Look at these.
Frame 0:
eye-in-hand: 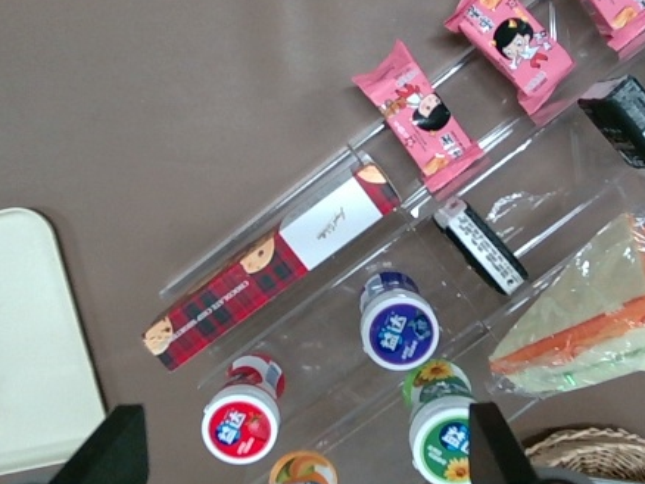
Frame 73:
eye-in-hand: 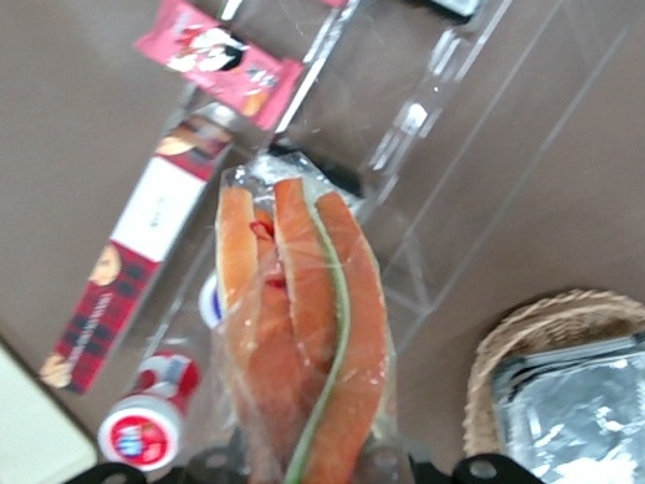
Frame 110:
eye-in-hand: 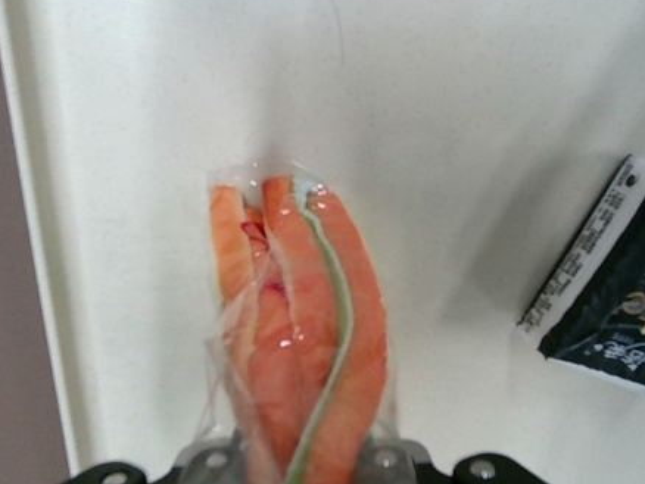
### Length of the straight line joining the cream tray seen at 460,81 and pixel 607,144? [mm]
57mm.

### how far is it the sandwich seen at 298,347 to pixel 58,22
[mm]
119mm.

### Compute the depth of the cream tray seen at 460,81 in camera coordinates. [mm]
176mm.

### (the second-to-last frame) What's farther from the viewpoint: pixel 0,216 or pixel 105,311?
Pixel 0,216.

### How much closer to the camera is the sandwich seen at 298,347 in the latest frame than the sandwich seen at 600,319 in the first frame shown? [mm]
208mm.

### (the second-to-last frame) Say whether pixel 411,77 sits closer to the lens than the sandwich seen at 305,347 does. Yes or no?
No.

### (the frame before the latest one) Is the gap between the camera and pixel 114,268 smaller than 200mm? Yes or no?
No.

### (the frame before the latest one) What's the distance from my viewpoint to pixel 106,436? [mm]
420mm.

